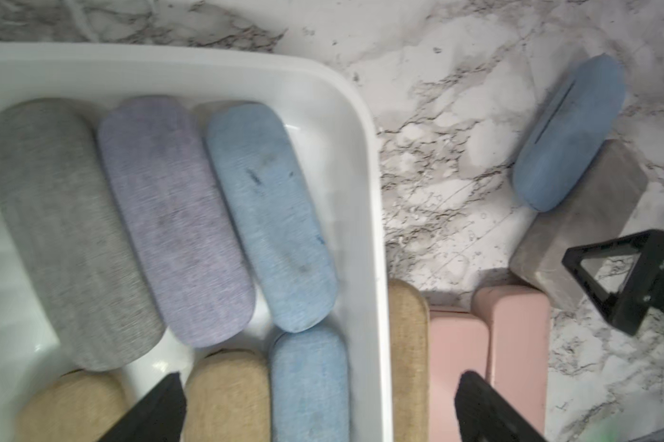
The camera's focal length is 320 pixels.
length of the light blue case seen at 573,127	15.4 cm
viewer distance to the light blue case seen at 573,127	28.7 cm
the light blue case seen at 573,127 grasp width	5.9 cm
